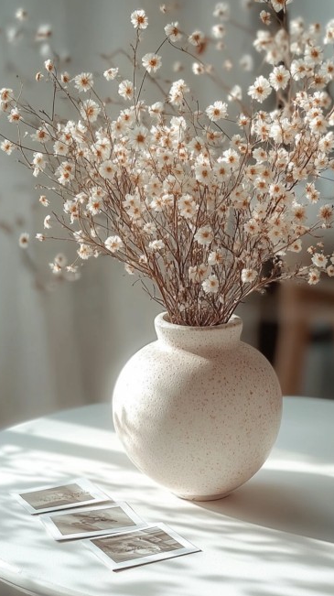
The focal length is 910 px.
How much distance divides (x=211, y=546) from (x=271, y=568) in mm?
89

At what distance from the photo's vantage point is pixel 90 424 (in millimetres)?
1525

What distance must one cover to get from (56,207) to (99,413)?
1.74ft

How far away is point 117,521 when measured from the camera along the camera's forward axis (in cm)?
115

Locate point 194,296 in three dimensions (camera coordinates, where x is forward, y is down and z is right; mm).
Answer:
(1214, -2, 37)

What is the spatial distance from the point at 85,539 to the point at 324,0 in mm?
1627

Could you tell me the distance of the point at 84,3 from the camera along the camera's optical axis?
74.6 inches

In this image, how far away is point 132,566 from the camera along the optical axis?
1.03 m

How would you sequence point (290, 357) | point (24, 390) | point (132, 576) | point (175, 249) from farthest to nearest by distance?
point (290, 357)
point (24, 390)
point (175, 249)
point (132, 576)

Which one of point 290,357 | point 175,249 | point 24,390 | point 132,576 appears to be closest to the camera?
point 132,576

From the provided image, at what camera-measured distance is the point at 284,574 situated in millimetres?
1014

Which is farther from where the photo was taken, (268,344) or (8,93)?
(268,344)

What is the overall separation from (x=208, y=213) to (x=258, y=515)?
399 millimetres

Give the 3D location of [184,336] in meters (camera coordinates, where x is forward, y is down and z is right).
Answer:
(1.20, 0.05, 0.02)

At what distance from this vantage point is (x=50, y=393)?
1.93 meters

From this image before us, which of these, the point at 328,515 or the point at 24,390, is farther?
the point at 24,390

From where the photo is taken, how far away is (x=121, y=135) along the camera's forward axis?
1.15 m

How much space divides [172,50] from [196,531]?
4.27 feet

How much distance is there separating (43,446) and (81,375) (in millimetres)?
569

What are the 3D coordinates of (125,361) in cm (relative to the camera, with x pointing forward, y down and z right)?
(205, 14, -9)

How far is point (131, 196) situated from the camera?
1.13m

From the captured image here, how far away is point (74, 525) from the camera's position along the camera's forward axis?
1.14 m

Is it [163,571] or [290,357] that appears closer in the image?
[163,571]
